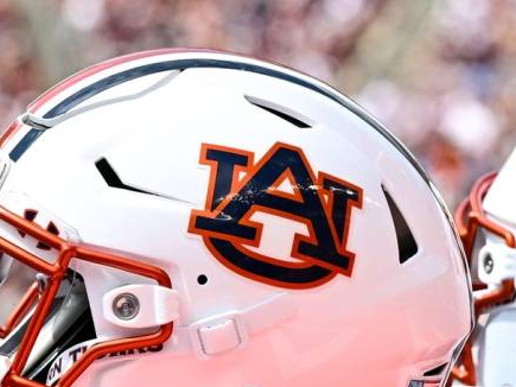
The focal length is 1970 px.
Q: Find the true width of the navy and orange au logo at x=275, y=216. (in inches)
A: About 3.8 in
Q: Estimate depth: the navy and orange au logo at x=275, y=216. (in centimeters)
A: About 107.5 cm
